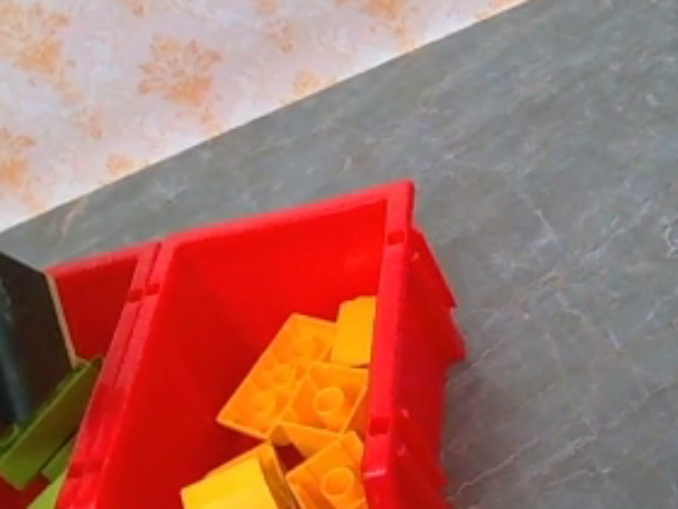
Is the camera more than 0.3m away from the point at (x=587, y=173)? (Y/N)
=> Y
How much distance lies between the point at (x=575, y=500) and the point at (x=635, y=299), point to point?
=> 0.100m
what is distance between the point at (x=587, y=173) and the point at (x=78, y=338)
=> 0.262m
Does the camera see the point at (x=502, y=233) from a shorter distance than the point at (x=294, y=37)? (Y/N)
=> Y
